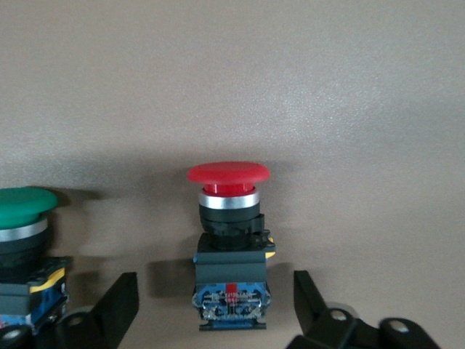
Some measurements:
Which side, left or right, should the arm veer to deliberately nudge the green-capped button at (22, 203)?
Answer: Left.
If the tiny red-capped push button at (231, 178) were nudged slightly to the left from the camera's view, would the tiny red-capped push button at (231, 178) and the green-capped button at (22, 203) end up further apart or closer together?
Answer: Closer together.
